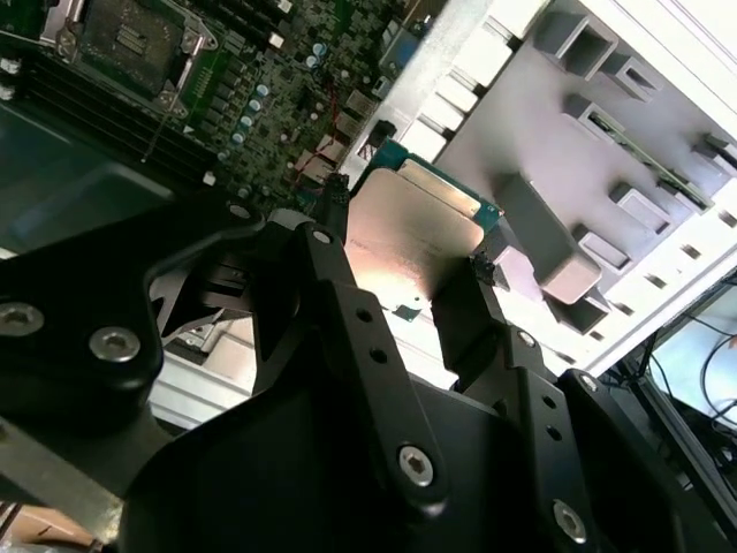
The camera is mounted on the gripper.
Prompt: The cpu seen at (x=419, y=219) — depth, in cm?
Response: Its depth is about 14.4 centimetres.

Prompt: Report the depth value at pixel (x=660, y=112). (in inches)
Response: Estimated at 13.8 inches.

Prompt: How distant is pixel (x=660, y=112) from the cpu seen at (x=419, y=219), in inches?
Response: 12.4 inches or so.

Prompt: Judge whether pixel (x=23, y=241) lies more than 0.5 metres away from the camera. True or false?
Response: False.

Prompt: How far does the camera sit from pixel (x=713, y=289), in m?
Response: It's 1.291 metres away.

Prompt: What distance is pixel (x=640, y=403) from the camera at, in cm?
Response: Estimated at 117.4 centimetres.

